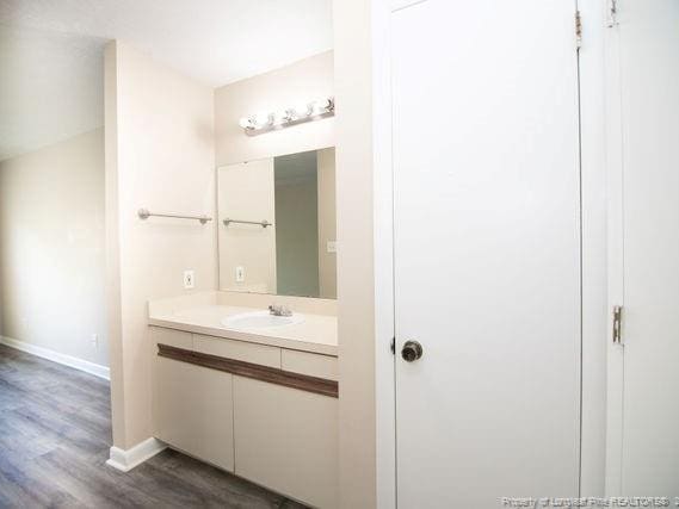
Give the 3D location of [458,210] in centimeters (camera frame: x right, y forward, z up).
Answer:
(38, 103, 14)

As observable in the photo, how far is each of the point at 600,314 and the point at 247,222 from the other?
6.61 feet

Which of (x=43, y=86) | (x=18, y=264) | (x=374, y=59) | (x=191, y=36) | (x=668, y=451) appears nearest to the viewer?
(x=668, y=451)

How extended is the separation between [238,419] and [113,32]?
2.20 m

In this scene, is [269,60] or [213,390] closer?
[213,390]

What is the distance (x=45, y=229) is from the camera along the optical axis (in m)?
3.49

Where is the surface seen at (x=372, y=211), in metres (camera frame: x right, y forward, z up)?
(0.11, 1.10, 0.15)

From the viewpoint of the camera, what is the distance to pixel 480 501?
1041 mm

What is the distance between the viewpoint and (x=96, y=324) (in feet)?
10.0

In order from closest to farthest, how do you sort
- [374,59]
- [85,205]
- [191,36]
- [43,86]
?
1. [374,59]
2. [191,36]
3. [43,86]
4. [85,205]

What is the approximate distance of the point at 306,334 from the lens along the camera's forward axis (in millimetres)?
1537

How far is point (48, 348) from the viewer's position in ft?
11.7

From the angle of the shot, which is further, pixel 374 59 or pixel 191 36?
pixel 191 36

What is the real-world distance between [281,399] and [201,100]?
2.11 metres

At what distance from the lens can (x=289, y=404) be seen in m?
1.46

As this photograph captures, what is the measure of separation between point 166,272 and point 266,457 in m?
1.28

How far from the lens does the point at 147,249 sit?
190 centimetres

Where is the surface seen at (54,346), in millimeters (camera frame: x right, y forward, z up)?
(-3315, 3497, -1067)

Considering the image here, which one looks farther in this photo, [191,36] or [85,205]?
[85,205]

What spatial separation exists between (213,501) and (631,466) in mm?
1738

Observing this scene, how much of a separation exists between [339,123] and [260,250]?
51.3 inches

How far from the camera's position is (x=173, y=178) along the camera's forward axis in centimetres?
206

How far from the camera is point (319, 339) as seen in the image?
145cm
